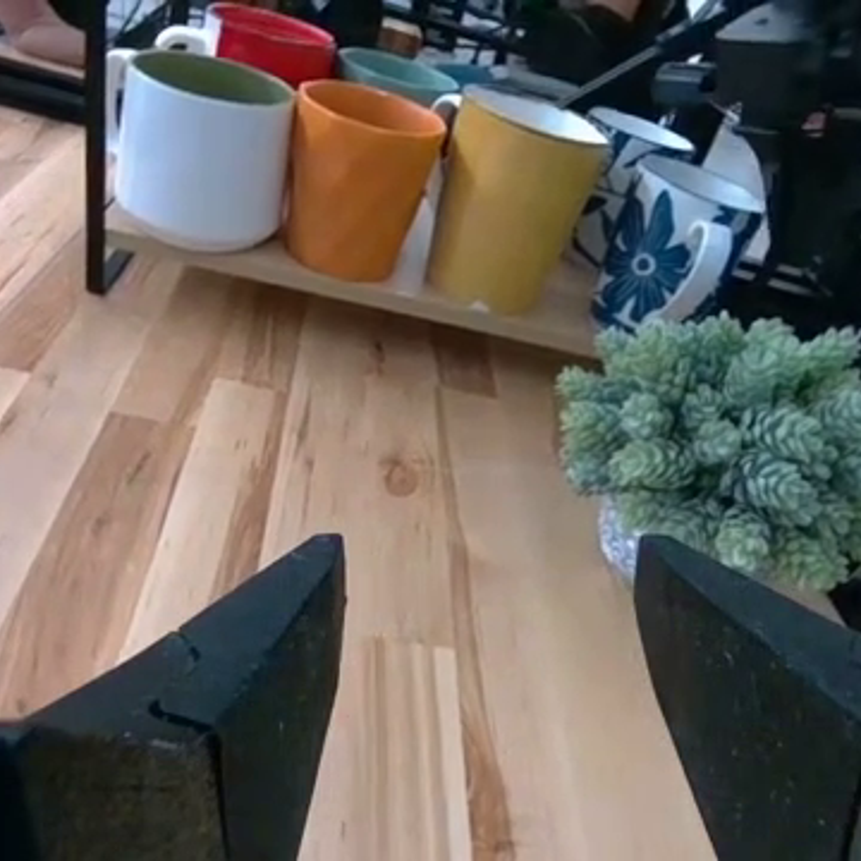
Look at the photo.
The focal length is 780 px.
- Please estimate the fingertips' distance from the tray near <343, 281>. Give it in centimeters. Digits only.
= 40.1
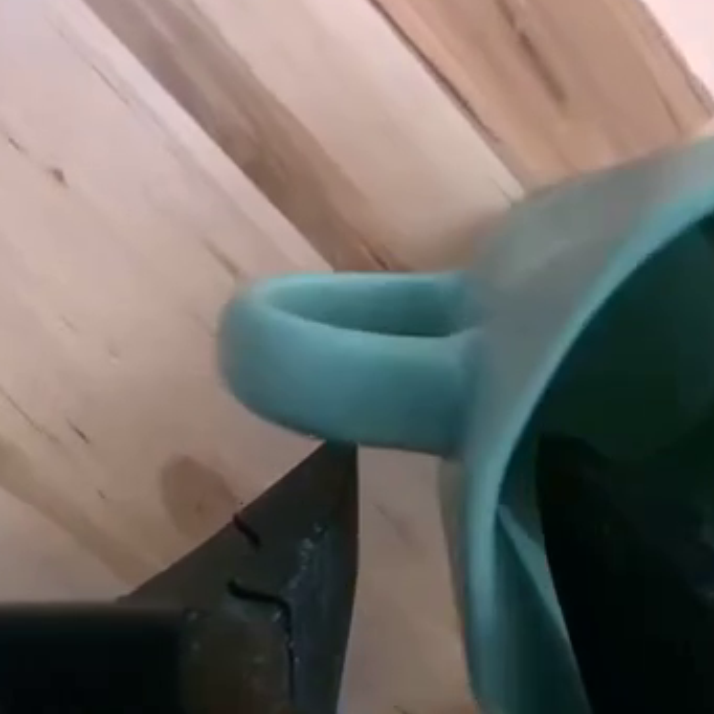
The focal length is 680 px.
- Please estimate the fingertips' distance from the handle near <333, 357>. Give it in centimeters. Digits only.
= 3.5
